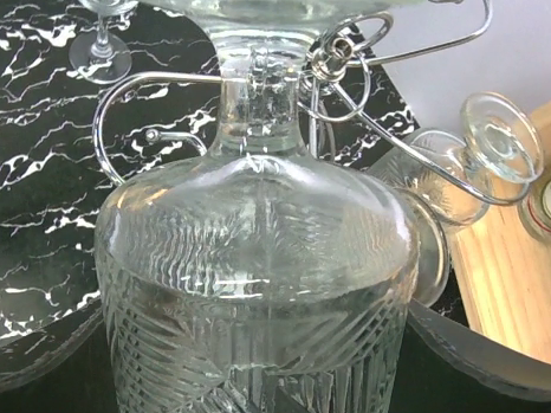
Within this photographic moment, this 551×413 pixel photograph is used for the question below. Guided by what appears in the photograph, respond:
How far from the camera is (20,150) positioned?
485 mm

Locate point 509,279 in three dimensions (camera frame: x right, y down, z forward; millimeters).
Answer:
(197, 62, 392)

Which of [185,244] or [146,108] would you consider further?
[146,108]

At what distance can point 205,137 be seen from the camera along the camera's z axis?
57.1 cm

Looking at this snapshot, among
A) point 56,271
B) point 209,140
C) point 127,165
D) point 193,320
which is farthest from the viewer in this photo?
point 209,140

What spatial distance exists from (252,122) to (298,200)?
17 millimetres

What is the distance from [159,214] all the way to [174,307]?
1.7 centimetres

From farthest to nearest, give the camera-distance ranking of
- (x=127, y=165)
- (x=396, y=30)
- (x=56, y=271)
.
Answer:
(x=396, y=30) > (x=127, y=165) > (x=56, y=271)

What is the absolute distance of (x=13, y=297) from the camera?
439 mm

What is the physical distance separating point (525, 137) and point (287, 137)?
0.739 ft

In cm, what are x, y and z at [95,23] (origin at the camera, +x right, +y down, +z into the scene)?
(-22.0, -22.3, 56.5)

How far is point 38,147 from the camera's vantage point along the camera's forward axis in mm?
494

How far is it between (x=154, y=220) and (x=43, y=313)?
0.43m

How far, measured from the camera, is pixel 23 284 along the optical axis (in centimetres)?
44.6

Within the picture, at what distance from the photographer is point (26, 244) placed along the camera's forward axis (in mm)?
459

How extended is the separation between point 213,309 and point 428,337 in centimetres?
4.2

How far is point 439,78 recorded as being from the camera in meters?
0.65

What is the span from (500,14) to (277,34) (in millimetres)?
569

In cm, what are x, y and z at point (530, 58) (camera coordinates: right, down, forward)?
(28.9, -16.7, 53.7)

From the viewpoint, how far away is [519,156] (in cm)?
25.4

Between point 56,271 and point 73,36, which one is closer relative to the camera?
point 56,271

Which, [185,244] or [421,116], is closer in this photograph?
[185,244]

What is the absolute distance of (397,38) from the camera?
675mm
